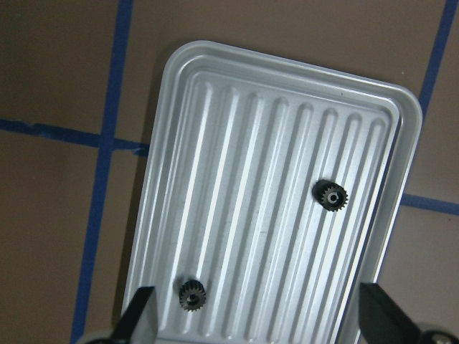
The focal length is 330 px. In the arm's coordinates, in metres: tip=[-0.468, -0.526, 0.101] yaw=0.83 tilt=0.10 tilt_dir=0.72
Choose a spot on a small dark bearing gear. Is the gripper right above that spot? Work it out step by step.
Small dark bearing gear: pixel (191, 294)
Where the gripper would land: (232, 227)
Gap right in the image ≈ -0.033 m
Gap up in the image ≈ -0.049 m
Image right, in the arm's axes = (cos(yaw), sin(yaw)) = (cos(0.83), sin(0.83)) = (0.675, 0.738)
Image up, in the arm's axes = (-sin(yaw), cos(yaw)) = (-0.738, 0.675)
Move = gap right × image right + gap up × image up = -0.033 × (0.675, 0.738) + (-0.049) × (-0.738, 0.675) = (0.014, -0.057) m
Goal = tip + move = (-0.468, -0.526) + (0.014, -0.057) = (-0.454, -0.583) m
Length of the move = √(0.014² + (-0.057)²) = 0.059 m
Lined up (within 0.02 m)? 0.059 ≥ 0.02, so no
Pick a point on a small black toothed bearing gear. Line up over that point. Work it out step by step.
Small black toothed bearing gear: pixel (330, 195)
Where the gripper would land: (232, 227)
Gap right in the image ≈ 0.078 m
Gap up in the image ≈ 0.025 m
Image right, in the arm's axes = (cos(yaw), sin(yaw)) = (cos(0.83), sin(0.83)) = (0.675, 0.738)
Image up, in the arm's axes = (-sin(yaw), cos(yaw)) = (-0.738, 0.675)
Move = gap right × image right + gap up × image up = 0.078 × (0.675, 0.738) + 0.025 × (-0.738, 0.675) = (0.034, 0.074) m
Goal = tip + move = (-0.468, -0.526) + (0.034, 0.074) = (-0.434, -0.452) m
Length of the move = √(0.034² + 0.074²) = 0.081 m
Lined up to begin with (within 0.02 m)? 0.081 ≥ 0.02, so no
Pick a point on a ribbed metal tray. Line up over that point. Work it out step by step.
Ribbed metal tray: pixel (254, 125)
Where the gripper would land: (232, 227)
Gap right in the image ≈ 0.018 m
Gap up in the image ≈ 0.081 m
Image right, in the arm's axes = (cos(yaw), sin(yaw)) = (cos(0.83), sin(0.83)) = (0.675, 0.738)
Image up, in the arm's axes = (-sin(yaw), cos(yaw)) = (-0.738, 0.675)
Move = gap right × image right + gap up × image up = 0.018 × (0.675, 0.738) + 0.081 × (-0.738, 0.675) = (-0.048, 0.068) m
Goal = tip + move = (-0.468, -0.526) + (-0.048, 0.068) = (-0.516, -0.458) m
Length of the move = √((-0.048)² + 0.068²) = 0.083 m
Lined up to begin with (within 0.02 m)? 0.083 ≥ 0.02, so no
